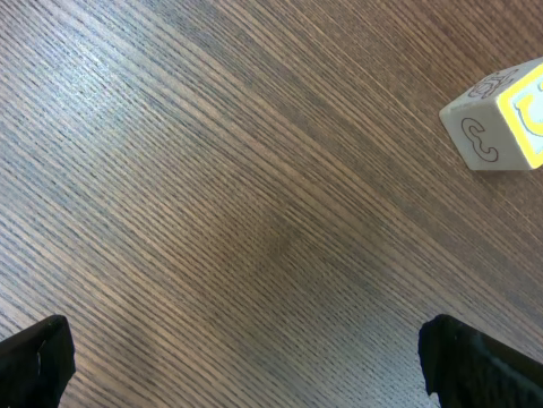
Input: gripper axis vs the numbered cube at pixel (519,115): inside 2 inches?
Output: no
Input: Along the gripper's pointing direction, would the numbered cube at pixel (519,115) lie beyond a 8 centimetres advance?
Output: no
